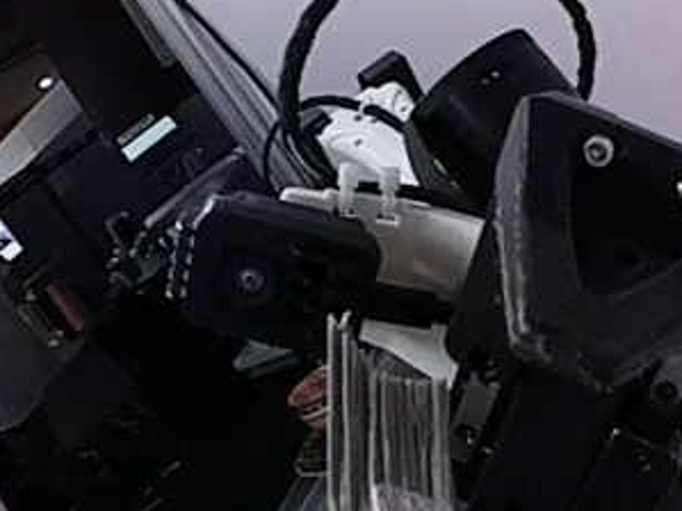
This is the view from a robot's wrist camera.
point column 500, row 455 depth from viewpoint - 196mm
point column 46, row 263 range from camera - 3760mm
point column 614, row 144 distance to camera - 151mm
